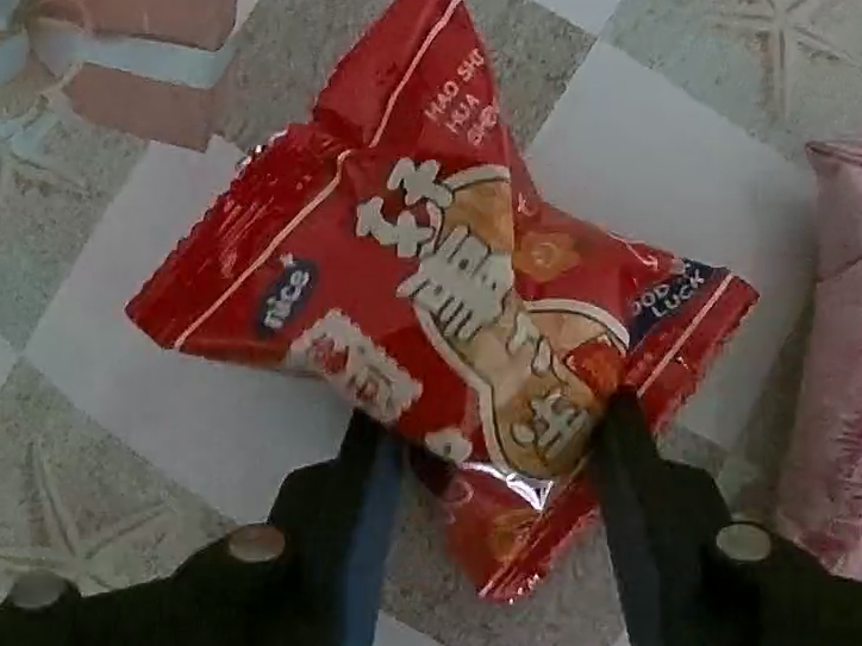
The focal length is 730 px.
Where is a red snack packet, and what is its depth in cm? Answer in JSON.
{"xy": [389, 253], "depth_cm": 9.7}
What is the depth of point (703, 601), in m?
0.071
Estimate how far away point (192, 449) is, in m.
0.127
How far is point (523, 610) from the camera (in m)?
0.126
